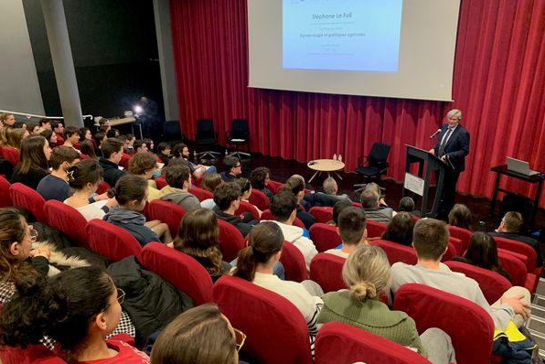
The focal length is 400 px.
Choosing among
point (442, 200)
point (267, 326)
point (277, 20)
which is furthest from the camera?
point (277, 20)

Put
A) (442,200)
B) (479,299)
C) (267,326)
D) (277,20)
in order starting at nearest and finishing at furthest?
(267,326) < (479,299) < (442,200) < (277,20)

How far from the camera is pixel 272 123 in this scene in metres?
8.56

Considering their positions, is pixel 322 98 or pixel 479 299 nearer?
pixel 479 299

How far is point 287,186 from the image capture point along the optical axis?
405 cm

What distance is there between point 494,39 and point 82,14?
7.55m

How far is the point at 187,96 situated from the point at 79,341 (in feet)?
29.9

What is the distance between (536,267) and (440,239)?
1704mm

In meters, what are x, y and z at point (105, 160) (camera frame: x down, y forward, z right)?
(-0.24, 4.48, -1.87)

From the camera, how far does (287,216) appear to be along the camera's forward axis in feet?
9.88

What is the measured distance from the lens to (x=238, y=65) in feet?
28.5

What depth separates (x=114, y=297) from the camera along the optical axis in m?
1.39

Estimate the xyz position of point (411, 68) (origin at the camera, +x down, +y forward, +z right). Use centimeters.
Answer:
(-178, 627, 217)

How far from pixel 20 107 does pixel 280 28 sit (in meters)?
5.47

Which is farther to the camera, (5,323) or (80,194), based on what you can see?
(80,194)

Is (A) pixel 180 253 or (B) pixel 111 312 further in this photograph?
(A) pixel 180 253

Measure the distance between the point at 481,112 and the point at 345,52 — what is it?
7.82 ft

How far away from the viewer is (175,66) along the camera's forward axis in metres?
9.94

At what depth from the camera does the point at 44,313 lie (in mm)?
1241

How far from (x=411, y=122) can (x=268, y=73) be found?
3.00 metres

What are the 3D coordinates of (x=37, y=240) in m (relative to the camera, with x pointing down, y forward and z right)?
(0.39, 2.62, -1.54)

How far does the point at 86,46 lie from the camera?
27.5ft

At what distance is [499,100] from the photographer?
5754mm
